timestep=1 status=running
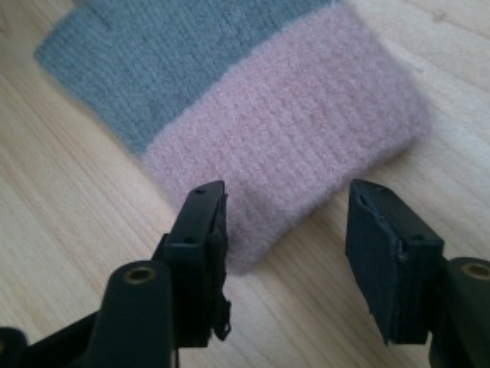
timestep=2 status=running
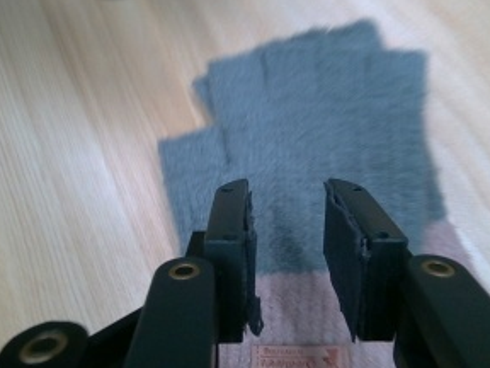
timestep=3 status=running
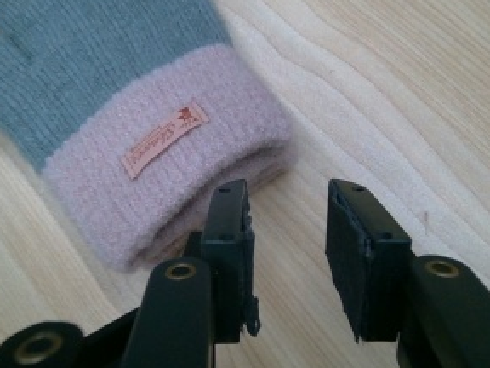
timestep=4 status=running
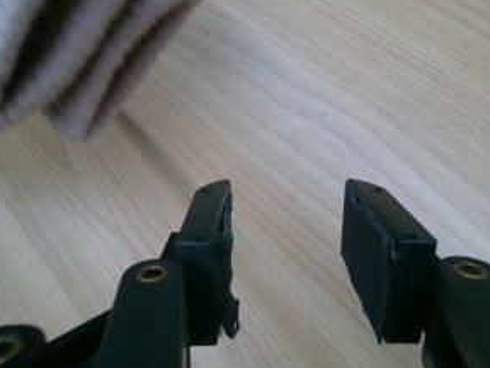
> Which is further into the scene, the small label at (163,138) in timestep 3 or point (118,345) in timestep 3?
The small label at (163,138) in timestep 3 is further away.
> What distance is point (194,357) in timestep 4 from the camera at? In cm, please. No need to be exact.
Estimated at 16 centimeters.
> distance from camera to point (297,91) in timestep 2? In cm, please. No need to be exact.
I'd say 16 centimeters.
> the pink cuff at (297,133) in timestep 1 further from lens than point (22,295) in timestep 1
No
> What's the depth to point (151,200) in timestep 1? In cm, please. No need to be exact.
It's roughly 13 centimeters from the lens.
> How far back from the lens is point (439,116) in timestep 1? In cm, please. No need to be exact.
Close to 11 centimeters.
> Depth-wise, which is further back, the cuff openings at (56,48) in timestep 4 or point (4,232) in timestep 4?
It's point (4,232) in timestep 4.
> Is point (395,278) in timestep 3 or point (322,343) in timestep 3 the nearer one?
Pretty sure it's point (395,278) in timestep 3.
